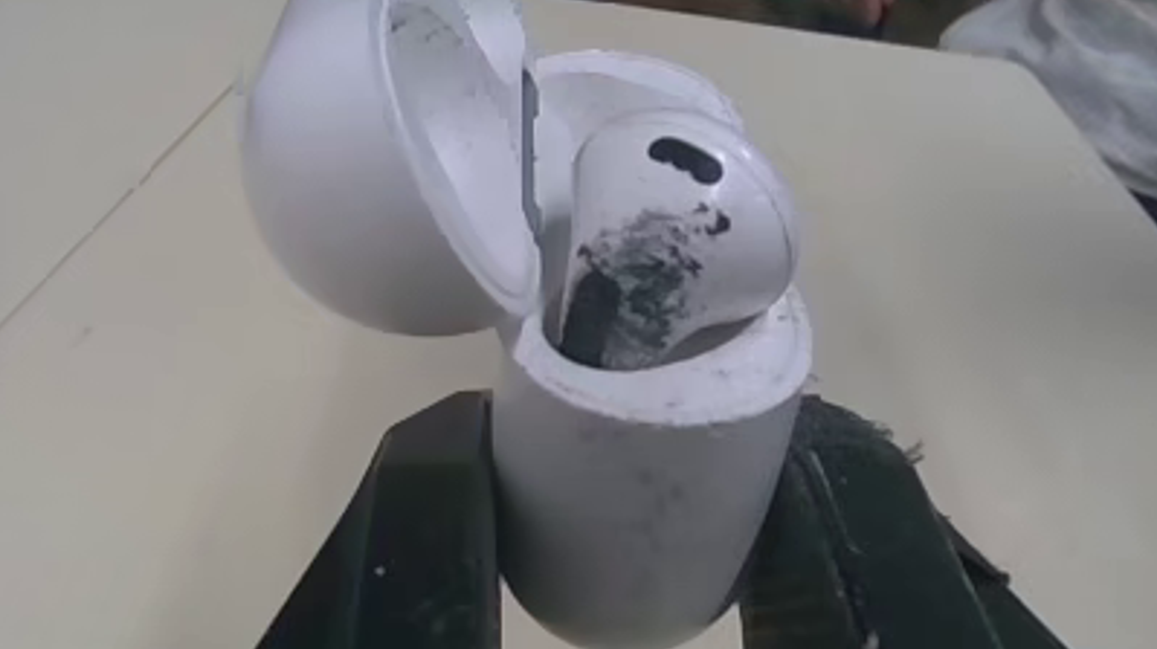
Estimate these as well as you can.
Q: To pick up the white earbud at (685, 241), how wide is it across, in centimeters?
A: ~1.4 cm
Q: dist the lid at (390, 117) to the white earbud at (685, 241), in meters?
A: ~0.019 m
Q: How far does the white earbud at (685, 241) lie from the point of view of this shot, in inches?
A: ~2.7 in
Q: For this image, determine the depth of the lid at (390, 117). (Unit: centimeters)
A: ~6.1 cm
